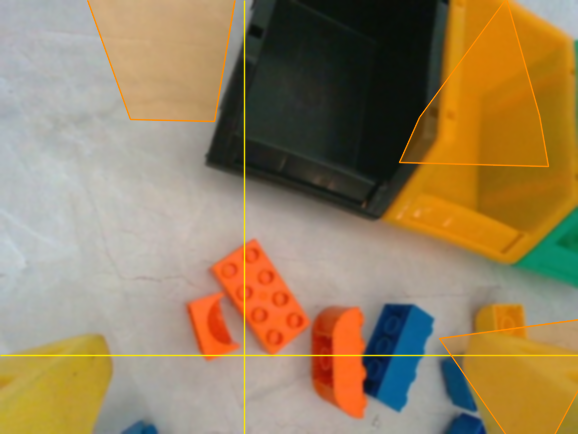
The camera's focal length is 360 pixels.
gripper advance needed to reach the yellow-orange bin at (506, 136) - 231 mm
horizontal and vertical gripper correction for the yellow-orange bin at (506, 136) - 189 mm to the right, 4 mm up
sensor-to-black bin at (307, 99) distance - 271 mm
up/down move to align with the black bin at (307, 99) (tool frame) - 35 mm up
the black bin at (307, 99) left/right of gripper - Right
